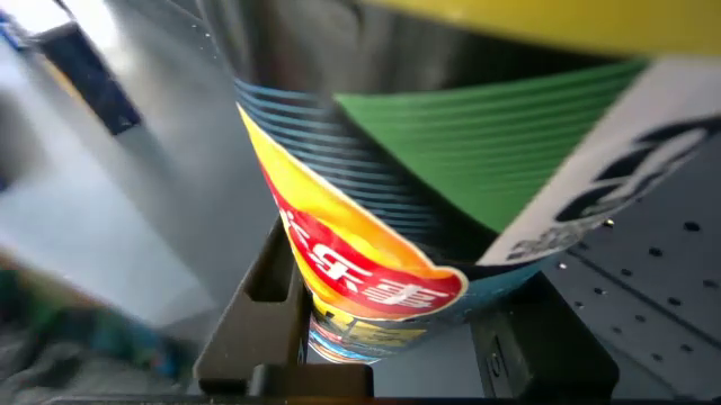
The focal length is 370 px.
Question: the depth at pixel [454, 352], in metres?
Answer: roughly 0.260 metres

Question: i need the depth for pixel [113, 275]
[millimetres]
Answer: roughly 303 millimetres

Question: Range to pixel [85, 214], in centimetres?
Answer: roughly 34.2 centimetres

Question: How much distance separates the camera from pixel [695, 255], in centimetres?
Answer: roughly 15.4 centimetres

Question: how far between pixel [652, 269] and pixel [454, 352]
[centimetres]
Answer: roughly 13.6 centimetres

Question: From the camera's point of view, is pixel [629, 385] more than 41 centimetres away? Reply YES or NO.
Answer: NO

